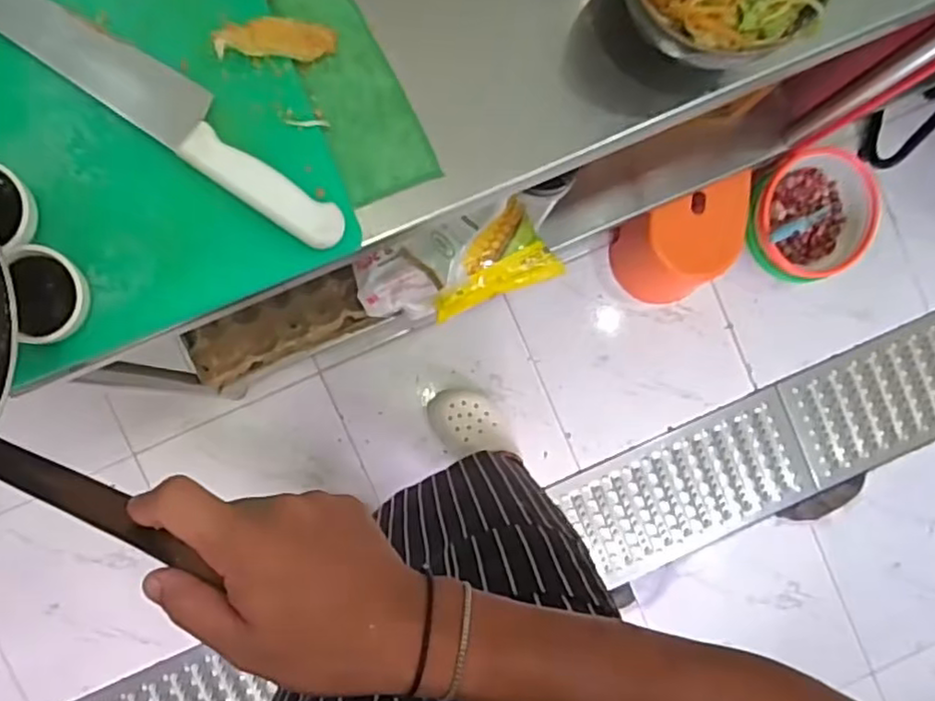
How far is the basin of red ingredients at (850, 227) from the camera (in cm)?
121.7
